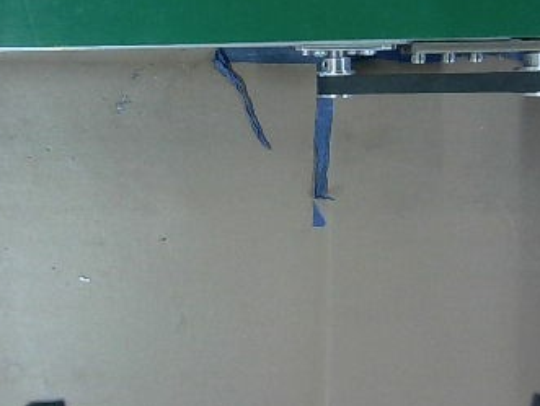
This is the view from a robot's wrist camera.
Input: Depth to pixel column 31, row 370, please. (Unit: centimetres)
Output: around 46.3 cm
Input: Which one is farther, camera-wise: pixel column 449, row 33 or pixel column 416, row 186?
Output: pixel column 416, row 186
Input: does pixel column 92, row 88 exceed 30 cm in distance from the camera
Output: yes
Input: Depth-wise, pixel column 88, row 304 or pixel column 438, row 90: which comes first?
Output: pixel column 438, row 90
Input: What's the straight distance from pixel column 486, row 57 over to pixel column 449, row 33? (Unit: centimetres)
Output: around 2.4 cm
Input: How far away does pixel column 486, row 57 sit from the point where this was shot? (Unit: centimetres)
Output: around 37.6 cm
Input: Distance between pixel column 92, row 88 and pixel column 416, row 186 please
(Unit: centimetres)
Output: around 19.9 cm
